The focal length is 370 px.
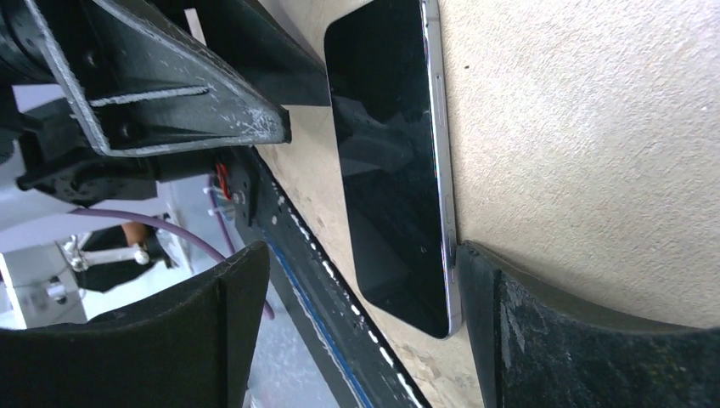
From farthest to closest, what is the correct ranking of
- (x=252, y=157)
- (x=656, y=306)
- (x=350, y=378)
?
(x=252, y=157), (x=350, y=378), (x=656, y=306)

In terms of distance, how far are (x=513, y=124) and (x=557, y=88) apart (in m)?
0.017

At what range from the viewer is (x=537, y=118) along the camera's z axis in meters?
0.112

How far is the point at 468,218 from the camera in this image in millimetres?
145

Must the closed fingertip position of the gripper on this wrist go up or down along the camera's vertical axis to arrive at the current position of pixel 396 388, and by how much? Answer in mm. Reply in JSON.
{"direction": "down", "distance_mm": 94}

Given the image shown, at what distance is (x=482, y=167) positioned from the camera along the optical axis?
133 mm

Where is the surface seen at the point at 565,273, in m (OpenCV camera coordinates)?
(0.064, 0.020, 0.118)

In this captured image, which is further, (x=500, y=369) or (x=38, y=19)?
(x=38, y=19)

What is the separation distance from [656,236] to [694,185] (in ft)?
0.051

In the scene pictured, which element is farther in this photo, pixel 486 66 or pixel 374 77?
pixel 374 77

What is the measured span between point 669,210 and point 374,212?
0.374 ft

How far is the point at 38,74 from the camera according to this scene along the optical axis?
0.190 metres

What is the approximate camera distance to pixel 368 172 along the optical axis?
17.5 cm

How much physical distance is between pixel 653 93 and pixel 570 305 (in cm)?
5.5

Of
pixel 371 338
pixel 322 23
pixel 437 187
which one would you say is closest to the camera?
pixel 437 187

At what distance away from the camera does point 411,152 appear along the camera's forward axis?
14.8 centimetres

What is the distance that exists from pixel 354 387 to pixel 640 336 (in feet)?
0.817

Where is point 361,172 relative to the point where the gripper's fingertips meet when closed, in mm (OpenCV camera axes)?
(-1, -33, 29)

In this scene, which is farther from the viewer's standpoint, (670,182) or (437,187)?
(437,187)

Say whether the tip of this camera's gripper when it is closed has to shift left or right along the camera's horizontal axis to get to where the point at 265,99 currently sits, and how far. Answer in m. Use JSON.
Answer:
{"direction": "left", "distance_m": 0.038}

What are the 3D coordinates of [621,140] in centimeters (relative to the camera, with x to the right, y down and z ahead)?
(6.6, -1.8, 9.5)

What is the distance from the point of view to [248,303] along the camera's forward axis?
0.400 ft

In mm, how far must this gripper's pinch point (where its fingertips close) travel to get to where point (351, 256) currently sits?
86

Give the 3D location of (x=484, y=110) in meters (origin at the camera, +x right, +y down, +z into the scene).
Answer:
(0.040, -0.034, 0.126)

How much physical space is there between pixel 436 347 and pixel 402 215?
73mm

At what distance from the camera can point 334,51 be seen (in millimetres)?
169

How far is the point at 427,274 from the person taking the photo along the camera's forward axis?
0.161 m
